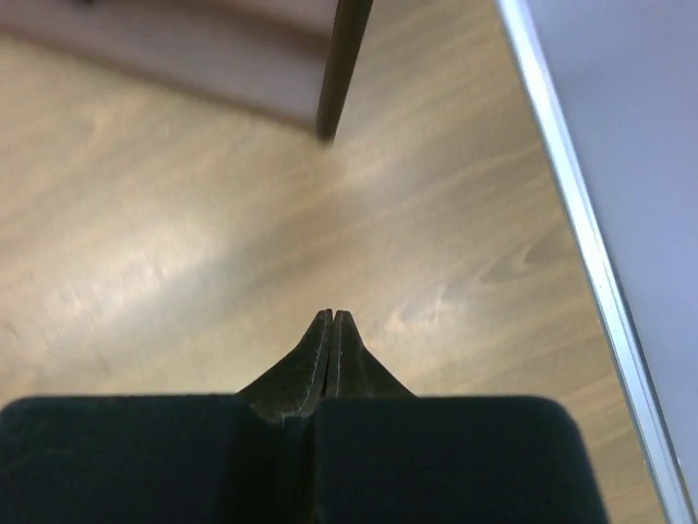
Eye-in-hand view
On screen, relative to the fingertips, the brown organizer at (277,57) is higher.
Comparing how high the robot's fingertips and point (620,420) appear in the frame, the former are higher.
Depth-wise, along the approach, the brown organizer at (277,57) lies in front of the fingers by 12 cm.
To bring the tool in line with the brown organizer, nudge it left.
